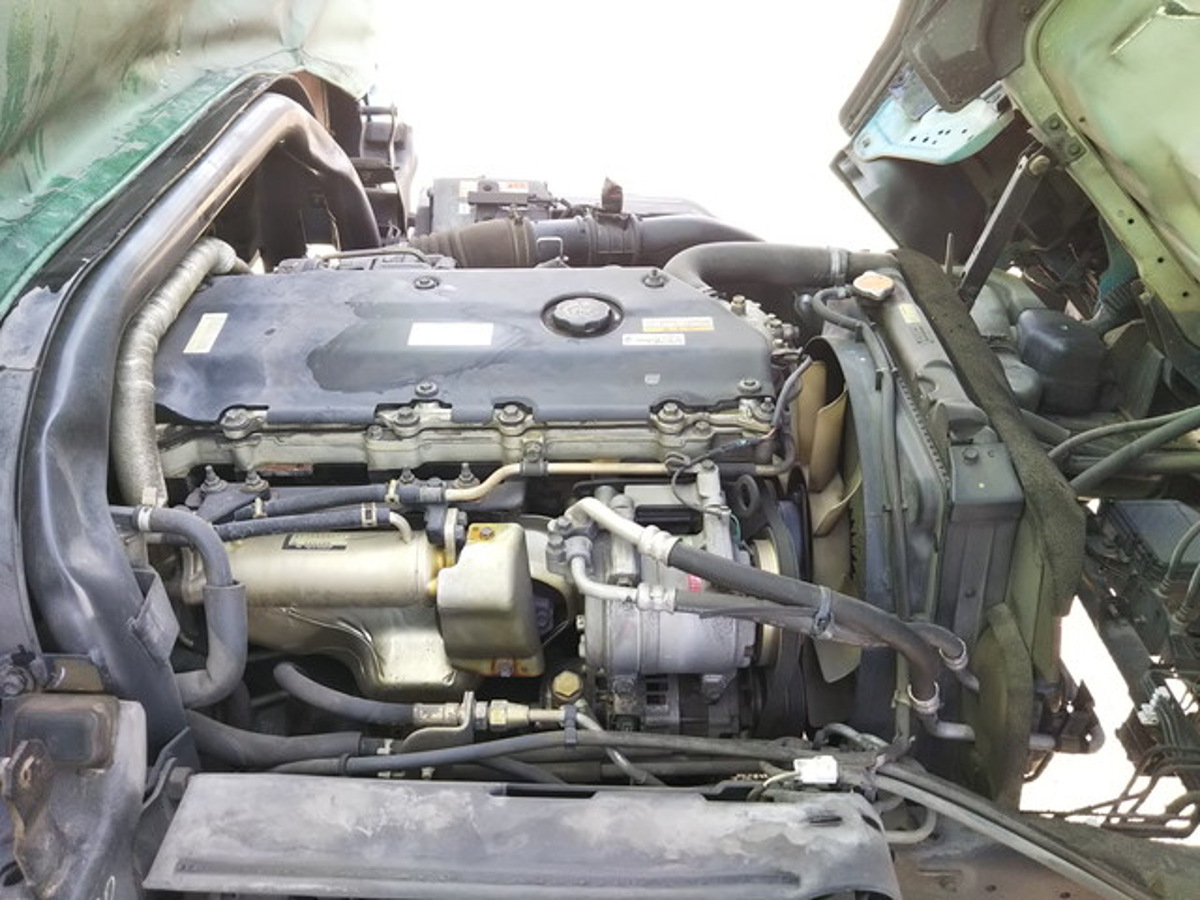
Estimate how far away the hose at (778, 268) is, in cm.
135.0
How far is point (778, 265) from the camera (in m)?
1.32
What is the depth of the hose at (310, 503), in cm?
105.0
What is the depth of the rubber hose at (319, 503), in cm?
105.0
